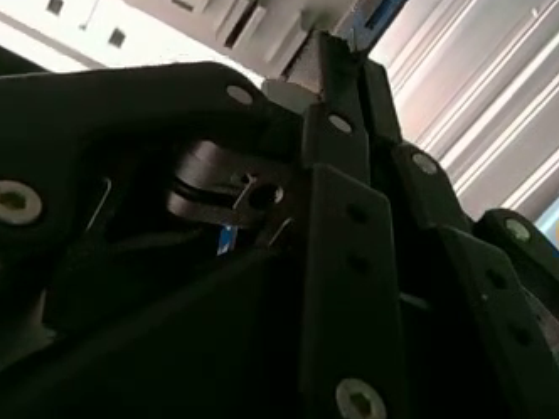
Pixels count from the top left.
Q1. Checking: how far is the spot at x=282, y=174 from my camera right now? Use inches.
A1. ~4.6 inches

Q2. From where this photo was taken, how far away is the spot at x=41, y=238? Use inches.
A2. ~2.9 inches

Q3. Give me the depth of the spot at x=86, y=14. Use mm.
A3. ~384 millimetres

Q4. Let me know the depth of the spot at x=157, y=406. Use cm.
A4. ~6.7 centimetres

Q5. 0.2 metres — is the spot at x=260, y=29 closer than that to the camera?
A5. no

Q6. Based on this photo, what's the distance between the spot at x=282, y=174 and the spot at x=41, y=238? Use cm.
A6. ~5.1 centimetres

